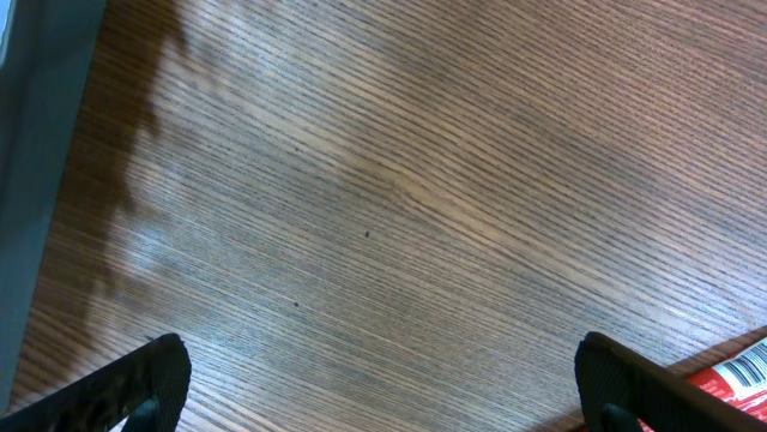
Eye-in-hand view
Question: What horizontal-and-vertical displacement aligns the gripper with the barcode? [cm] Round it.
Answer: right: 15cm; down: 5cm

Question: How far ahead of the fingertips, along the gripper's axis, is the barcode? [cm] Round it.
Answer: 4cm

